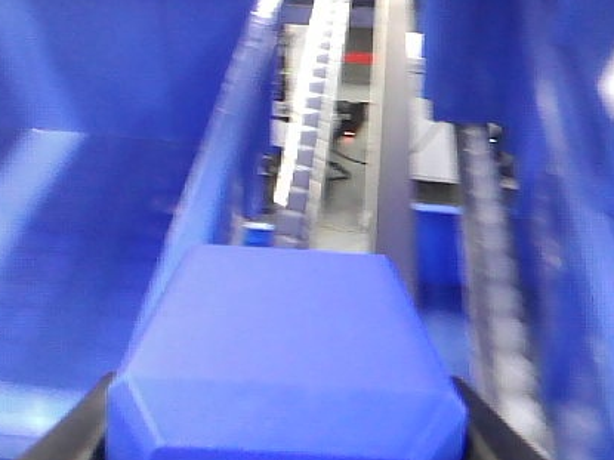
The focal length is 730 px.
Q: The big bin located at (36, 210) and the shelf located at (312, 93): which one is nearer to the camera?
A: The big bin.
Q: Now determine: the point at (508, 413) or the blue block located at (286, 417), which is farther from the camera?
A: The point at (508, 413).
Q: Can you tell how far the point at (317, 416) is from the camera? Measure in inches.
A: 3.4 in.
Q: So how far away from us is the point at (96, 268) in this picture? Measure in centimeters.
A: 56.3 cm.
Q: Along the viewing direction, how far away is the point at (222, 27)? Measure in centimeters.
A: 63.8 cm.
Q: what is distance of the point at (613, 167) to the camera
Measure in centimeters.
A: 36.6 cm.
